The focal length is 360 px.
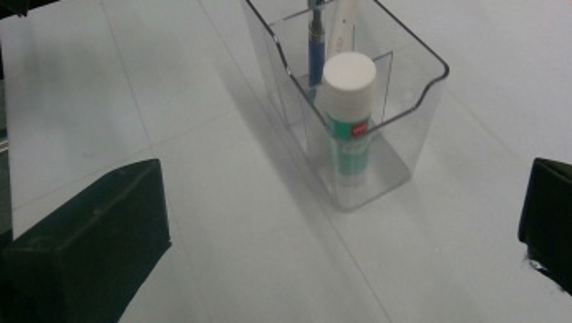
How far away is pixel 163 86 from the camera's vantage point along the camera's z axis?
323 millimetres

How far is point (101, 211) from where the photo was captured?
0.223 feet

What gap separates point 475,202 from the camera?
0.746ft

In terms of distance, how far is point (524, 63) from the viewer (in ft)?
0.917

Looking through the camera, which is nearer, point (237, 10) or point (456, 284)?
point (456, 284)

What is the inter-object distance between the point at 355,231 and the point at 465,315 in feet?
0.252

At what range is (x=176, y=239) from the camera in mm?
247

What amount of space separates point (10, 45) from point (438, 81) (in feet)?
1.394

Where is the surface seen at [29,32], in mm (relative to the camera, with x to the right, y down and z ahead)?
(-270, -137, 391)

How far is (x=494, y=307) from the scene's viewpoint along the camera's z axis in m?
0.196

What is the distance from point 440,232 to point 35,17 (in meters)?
0.459

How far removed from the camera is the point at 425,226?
0.225 metres

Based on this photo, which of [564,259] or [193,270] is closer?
[564,259]

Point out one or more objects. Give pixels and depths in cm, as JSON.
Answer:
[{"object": "glue stick", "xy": [347, 113], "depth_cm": 17.7}, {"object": "blue pen", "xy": [315, 19], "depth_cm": 20.8}]

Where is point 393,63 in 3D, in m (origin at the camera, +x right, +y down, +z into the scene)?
(0.062, -0.056, 0.200)

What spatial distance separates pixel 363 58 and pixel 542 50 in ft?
0.700

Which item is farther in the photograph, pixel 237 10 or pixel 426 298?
pixel 237 10

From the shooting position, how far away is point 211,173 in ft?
0.884
